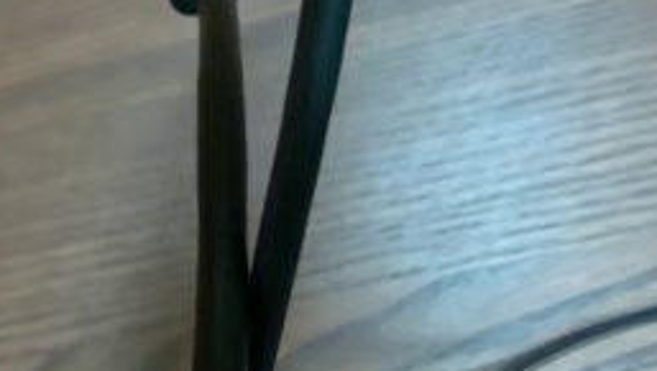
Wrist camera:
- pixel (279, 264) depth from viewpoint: 10.5 cm
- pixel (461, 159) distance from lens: 26.5 cm
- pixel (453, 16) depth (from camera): 26.9 cm
